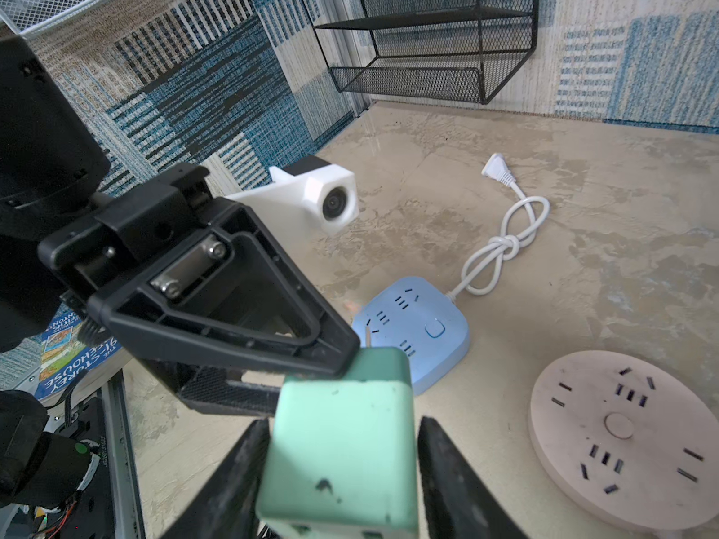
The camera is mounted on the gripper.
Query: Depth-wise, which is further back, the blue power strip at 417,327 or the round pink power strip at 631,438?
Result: The blue power strip is deeper.
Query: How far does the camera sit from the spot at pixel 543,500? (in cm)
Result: About 22.1 centimeters from the camera.
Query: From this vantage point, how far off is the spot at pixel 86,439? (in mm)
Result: The depth is 381 millimeters.
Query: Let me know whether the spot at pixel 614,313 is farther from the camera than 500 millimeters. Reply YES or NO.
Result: NO
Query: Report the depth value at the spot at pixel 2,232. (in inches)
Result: 5.4 inches from the camera.
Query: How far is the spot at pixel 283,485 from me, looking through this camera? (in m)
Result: Roughly 0.077 meters from the viewpoint.
